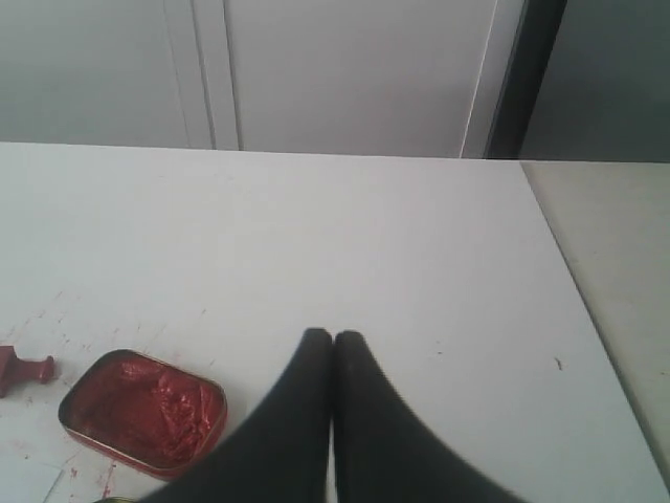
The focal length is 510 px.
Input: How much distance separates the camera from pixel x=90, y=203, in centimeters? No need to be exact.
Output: 66 centimeters
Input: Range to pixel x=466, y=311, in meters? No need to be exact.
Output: 0.54 meters
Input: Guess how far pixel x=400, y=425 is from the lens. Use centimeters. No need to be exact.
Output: 8 centimeters
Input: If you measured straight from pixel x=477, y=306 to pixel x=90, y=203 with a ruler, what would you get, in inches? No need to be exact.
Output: 19 inches
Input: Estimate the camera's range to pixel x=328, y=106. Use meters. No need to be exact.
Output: 0.90 meters
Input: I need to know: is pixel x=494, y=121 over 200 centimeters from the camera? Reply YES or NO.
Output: NO
